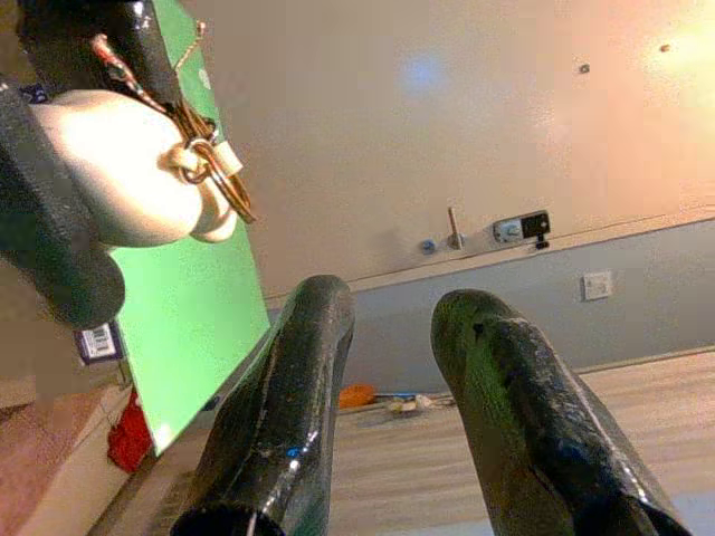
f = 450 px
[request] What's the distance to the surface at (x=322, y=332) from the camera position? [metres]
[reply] About 0.075 m.
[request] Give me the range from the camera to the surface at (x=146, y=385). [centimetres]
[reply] About 50.3 cm.
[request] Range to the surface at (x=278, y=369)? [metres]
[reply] About 0.065 m.
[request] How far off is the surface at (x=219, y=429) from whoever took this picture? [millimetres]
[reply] About 62 mm.
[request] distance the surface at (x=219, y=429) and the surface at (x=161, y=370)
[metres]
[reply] About 0.529 m.
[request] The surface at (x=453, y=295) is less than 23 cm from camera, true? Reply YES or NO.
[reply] YES.
